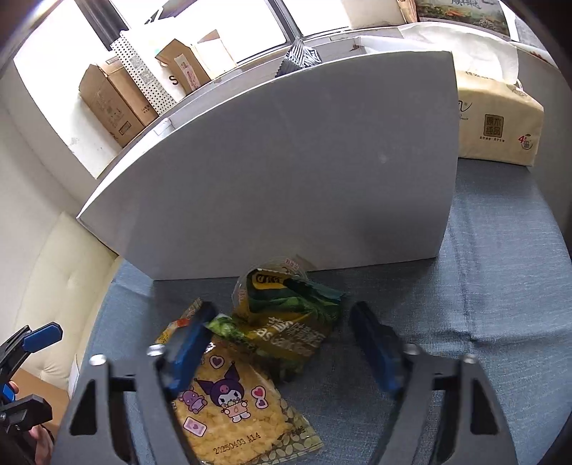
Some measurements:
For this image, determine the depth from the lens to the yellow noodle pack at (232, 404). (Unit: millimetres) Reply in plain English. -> The yellow noodle pack at (232, 404) appears at a camera distance of 95 mm.
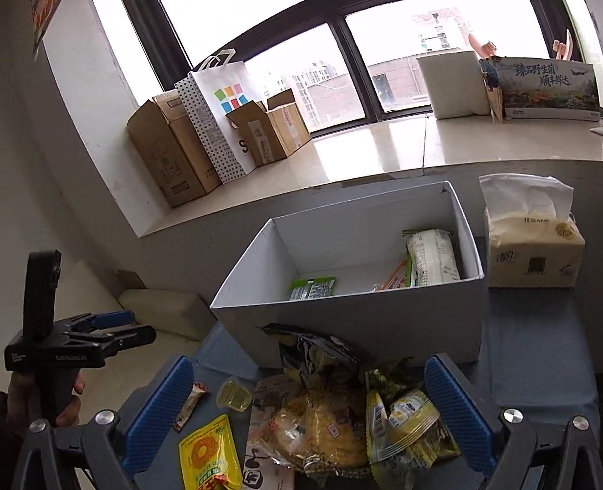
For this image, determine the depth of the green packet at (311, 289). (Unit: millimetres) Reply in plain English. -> The green packet at (311, 289) appears at a camera distance of 436 mm.
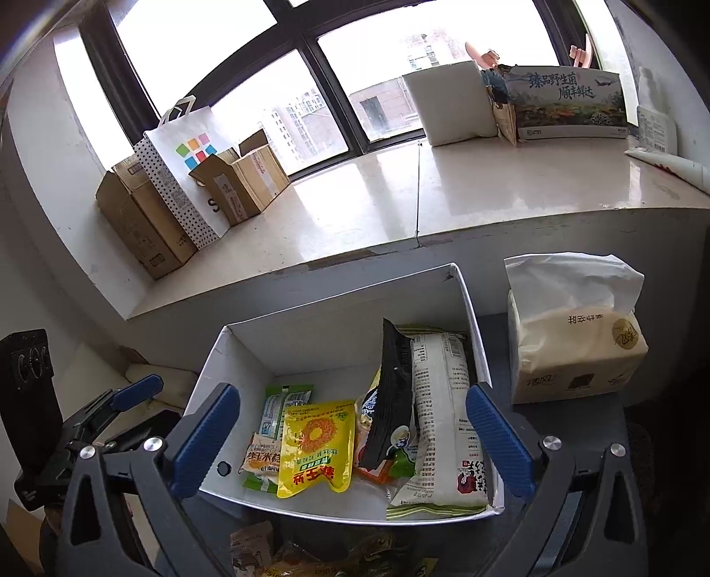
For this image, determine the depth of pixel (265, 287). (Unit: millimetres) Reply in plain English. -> Pixel (265, 287) appears at a camera distance of 389 mm.
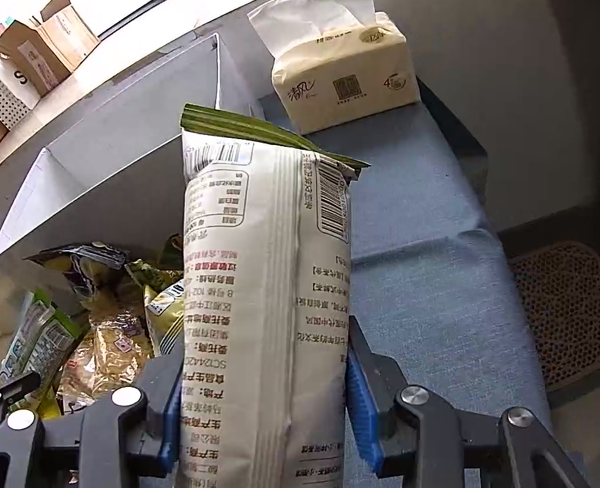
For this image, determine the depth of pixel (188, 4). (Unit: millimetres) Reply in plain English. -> Pixel (188, 4) appears at a camera distance of 549 mm.
